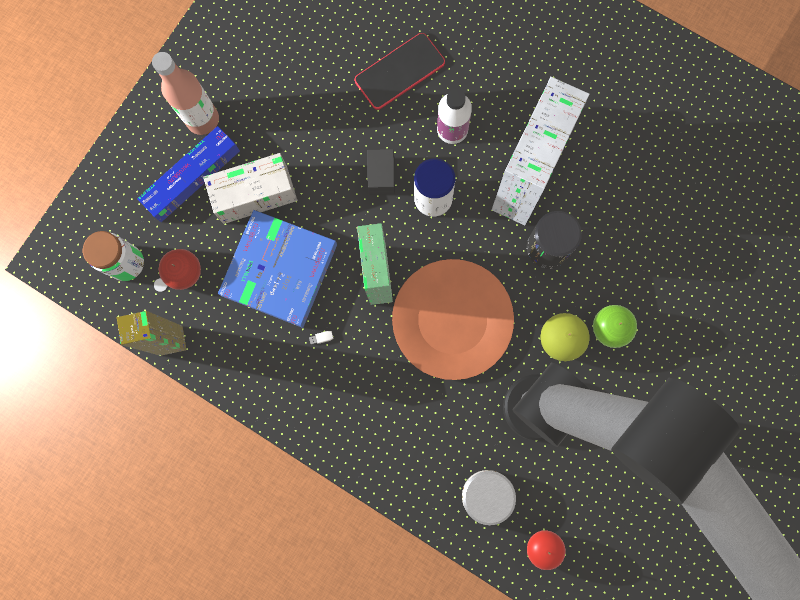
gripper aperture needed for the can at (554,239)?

0.07 m.

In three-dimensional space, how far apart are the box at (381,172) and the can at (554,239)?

0.31 m.

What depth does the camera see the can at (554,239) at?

1.29 m.

